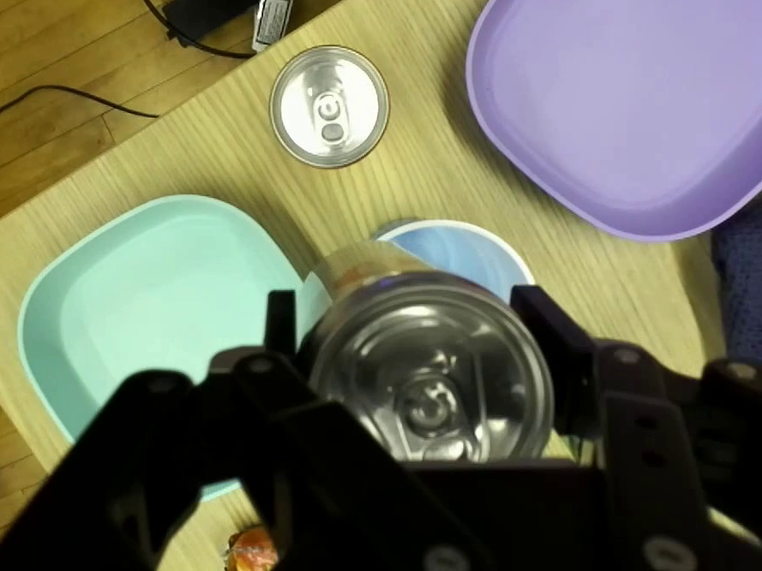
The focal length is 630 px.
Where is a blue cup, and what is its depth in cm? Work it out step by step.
Location: (453, 246)
Edges: (405, 223), (533, 283)
Size in pixels = sqrt((533 - 405)^2 + (283 - 223)^2) = 141 px
Real size ≈ 8.4 cm
Depth = focal length * real size / size in pixels = 630 * 8.4 / 141 = 37.5 cm
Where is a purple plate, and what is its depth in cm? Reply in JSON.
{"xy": [651, 56], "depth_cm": 36.6}
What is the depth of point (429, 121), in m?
0.38
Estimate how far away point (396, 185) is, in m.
0.40
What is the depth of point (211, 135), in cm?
39.7
